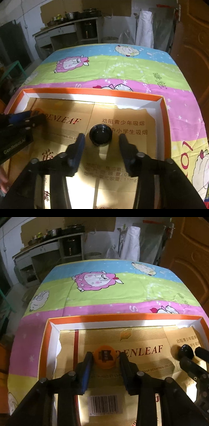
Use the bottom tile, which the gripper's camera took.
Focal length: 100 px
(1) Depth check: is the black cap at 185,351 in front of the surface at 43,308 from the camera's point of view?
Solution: yep
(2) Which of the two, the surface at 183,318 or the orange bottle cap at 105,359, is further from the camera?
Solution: the surface at 183,318
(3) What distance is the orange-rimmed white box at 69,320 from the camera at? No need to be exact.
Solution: 13 centimetres
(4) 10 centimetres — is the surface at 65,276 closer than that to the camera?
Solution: nope
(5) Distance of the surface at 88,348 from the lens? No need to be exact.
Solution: 13 centimetres
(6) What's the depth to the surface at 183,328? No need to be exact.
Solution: 15 centimetres
